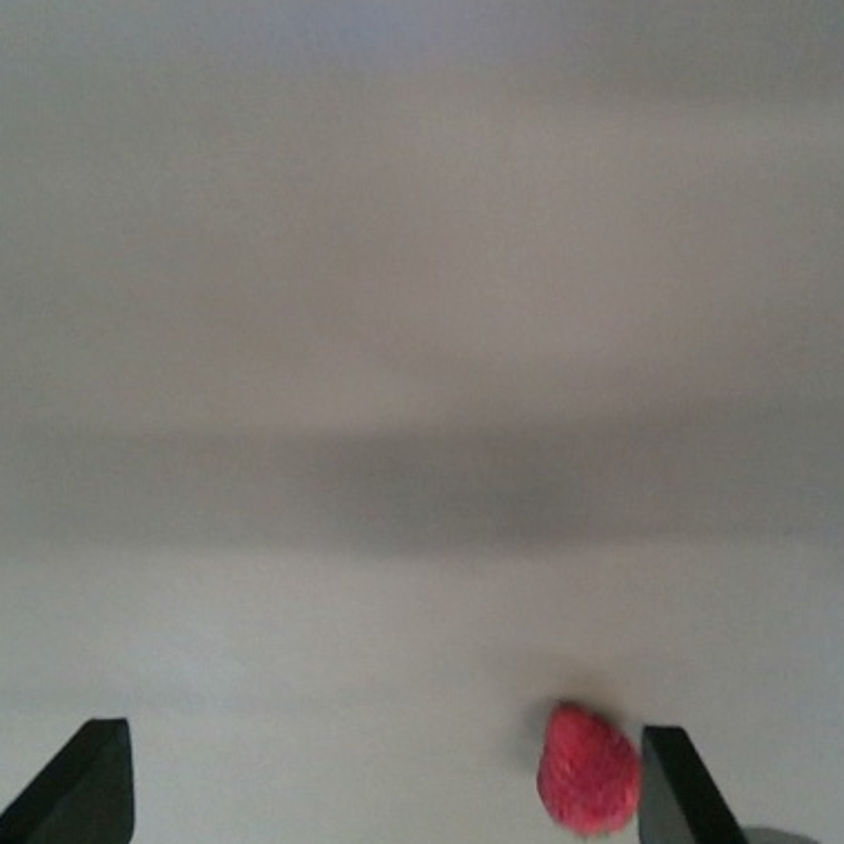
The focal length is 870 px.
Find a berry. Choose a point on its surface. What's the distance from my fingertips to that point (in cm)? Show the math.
Where the fingertips would meet: at (394, 740), depth ≈ 16.4 cm
Berry: at (589, 771), depth ≈ 24.6 cm
Ahead = object depth - fingertip depth = 24.6 - 16.4 = 8.2 cm
Right of the fingertips ≈ 5.0 cm
Down from the fingertips ≈ 3.9 cm
Total distance = sqrt(ahead^2 + right^2 + down^2) = sqrt(8.2^2 + 5.0^2 + 3.9^2) = 10.4 cm
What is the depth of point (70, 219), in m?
0.181
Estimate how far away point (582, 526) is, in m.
0.218
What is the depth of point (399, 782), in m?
0.291
